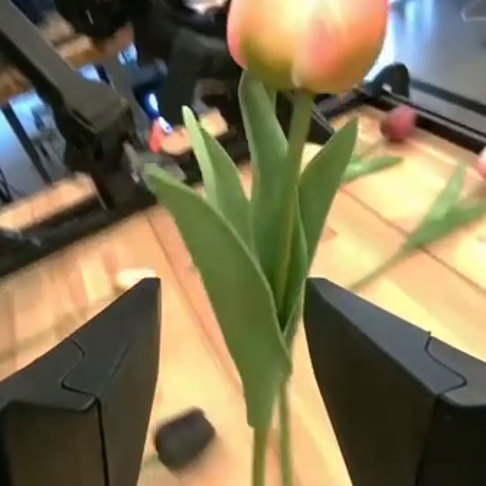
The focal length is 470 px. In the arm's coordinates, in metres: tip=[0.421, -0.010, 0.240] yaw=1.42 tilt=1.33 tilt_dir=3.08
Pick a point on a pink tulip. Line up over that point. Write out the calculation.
Pink tulip: pixel (307, 19)
Spot straight below the gripper: below the picture
Error right in the picture ≈ 0.034 m
Error up in the picture ≈ 0.058 m
Picture right, in the arm's axes = (cos(yaw), sin(yaw)) = (cos(1.42), sin(1.42)) = (0.150, 0.989)
Picture up, in the arm's axes = (-sin(yaw), cos(yaw)) = (-0.989, 0.150)
Move = error right * picture right + error up * picture up = 0.034 * (0.150, 0.989) + 0.058 * (-0.989, 0.150) = (-0.052, 0.042) m
Goal = tip + move = (0.421, -0.010) + (-0.052, 0.042) = (0.369, 0.032) m
Distance to move = sqrt((-0.052)^2 + 0.042^2) = 0.067 m
Lined up to begin with (within 0.02 m)? 0.067 >= 0.02, so no
